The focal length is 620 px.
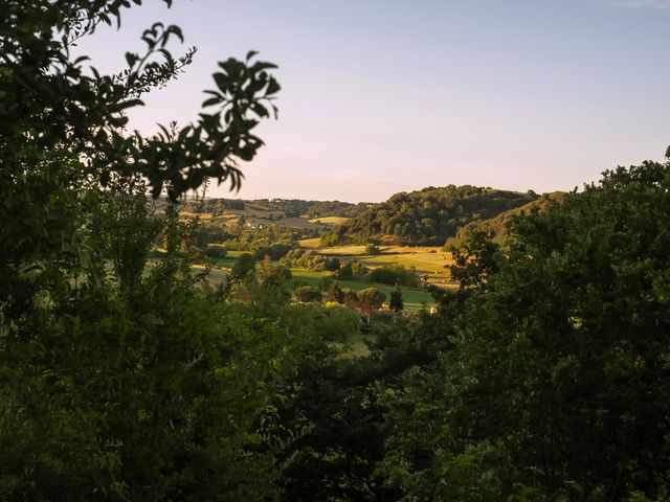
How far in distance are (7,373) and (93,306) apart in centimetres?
107

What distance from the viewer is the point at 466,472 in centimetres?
916

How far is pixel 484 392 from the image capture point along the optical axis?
15070 mm

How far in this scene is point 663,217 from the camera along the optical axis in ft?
60.2

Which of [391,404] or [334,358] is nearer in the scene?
[391,404]

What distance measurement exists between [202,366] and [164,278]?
130 cm

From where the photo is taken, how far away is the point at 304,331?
25.4 metres

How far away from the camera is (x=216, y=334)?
328 inches

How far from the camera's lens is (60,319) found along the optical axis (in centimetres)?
646

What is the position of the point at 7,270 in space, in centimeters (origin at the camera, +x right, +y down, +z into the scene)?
(-256, 15, 489)

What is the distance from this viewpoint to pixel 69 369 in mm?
6734

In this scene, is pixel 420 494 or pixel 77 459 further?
pixel 420 494

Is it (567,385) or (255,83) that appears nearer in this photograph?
(255,83)

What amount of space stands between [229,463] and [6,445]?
299 cm

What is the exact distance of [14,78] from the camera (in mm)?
3076

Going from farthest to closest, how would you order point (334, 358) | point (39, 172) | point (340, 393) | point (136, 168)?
point (334, 358) > point (340, 393) > point (39, 172) > point (136, 168)

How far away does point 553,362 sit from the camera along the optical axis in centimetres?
1409

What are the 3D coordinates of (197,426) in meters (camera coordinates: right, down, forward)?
(-1.93, 2.45, 8.74)

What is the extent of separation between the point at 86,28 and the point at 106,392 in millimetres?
4791

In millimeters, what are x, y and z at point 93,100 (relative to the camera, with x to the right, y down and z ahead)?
(-1286, -801, 3330)

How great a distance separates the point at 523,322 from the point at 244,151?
12.6 metres

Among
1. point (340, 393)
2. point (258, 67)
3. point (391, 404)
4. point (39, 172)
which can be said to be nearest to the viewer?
point (258, 67)

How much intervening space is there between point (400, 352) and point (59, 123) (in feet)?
83.1
